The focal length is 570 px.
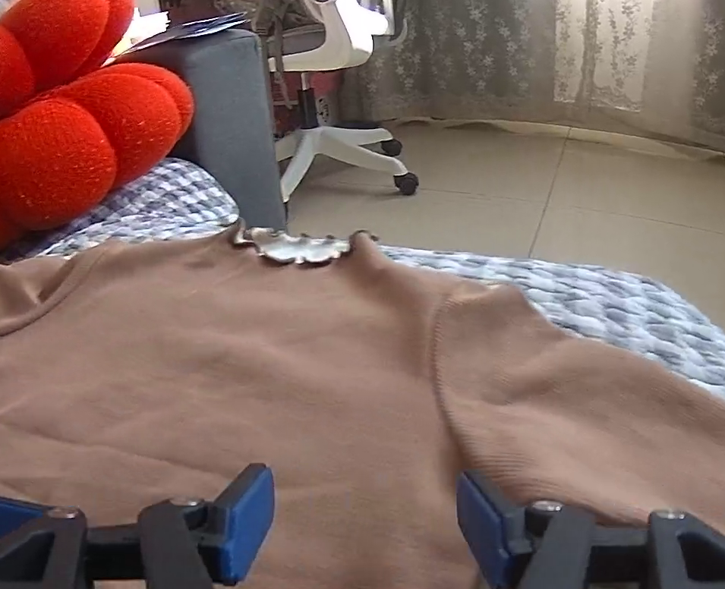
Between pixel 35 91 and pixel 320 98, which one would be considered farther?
pixel 320 98

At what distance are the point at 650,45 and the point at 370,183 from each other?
3.398 feet

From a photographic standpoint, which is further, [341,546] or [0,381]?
[0,381]

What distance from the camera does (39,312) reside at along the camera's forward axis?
1.122 ft

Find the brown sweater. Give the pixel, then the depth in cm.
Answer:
(237, 400), 26.1 cm

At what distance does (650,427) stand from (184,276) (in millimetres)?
299

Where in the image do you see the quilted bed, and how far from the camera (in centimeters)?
(609, 301), 32.0 centimeters

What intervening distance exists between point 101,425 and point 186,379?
50mm

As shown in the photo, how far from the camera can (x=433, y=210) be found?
1.397 metres

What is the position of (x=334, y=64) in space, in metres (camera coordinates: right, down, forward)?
(-0.062, -0.514, 1.192)

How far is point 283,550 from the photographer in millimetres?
187

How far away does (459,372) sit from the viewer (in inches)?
9.89

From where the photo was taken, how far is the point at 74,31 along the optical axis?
516 mm

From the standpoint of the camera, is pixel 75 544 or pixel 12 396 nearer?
pixel 75 544

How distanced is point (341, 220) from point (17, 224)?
3.153ft

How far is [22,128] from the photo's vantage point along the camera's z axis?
0.465m

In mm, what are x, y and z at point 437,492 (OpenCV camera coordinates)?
(28, 72, 197)

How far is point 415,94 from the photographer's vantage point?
6.344ft

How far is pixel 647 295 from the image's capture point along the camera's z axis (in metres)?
0.334
